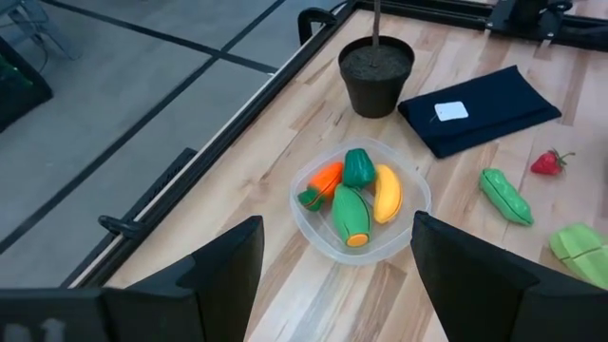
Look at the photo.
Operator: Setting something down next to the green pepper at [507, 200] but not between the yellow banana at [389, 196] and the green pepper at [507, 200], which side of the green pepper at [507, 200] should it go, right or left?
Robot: Right.
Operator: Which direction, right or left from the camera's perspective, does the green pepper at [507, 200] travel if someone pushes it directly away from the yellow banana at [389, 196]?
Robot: Right.
